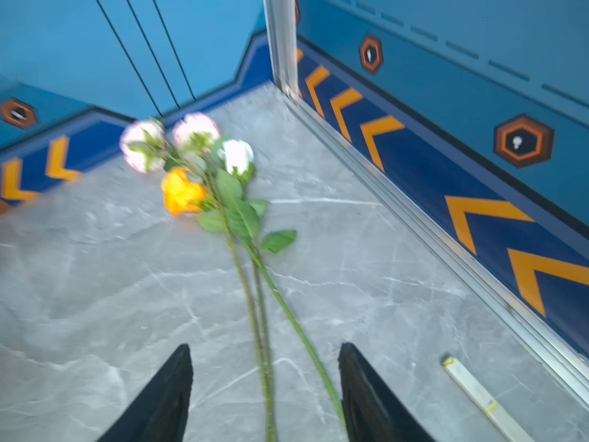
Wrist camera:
- distance from camera to point column 514, row 148: 0.256 metres
- point column 454, row 167 rearward offset from point column 525, row 62: 0.099 metres
- viewer distance to point column 224, row 137: 0.396 metres
